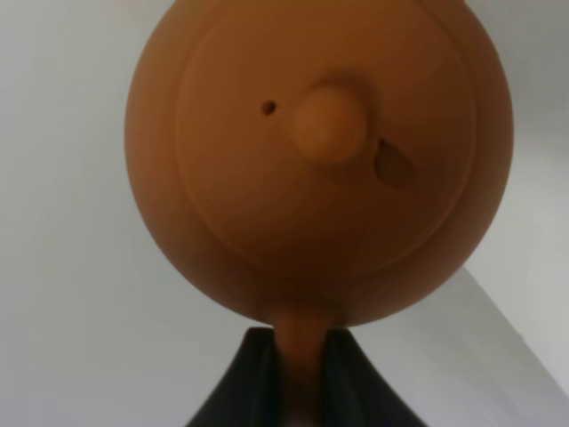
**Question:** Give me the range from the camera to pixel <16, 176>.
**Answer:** about 305mm

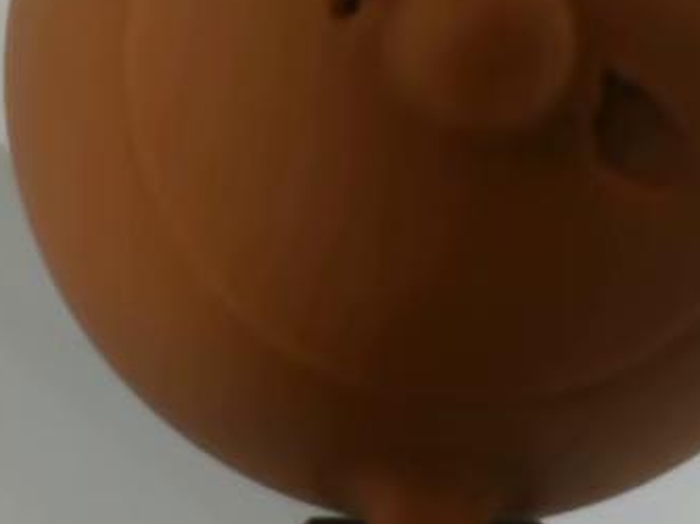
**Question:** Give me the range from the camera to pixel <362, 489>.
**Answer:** about 104mm

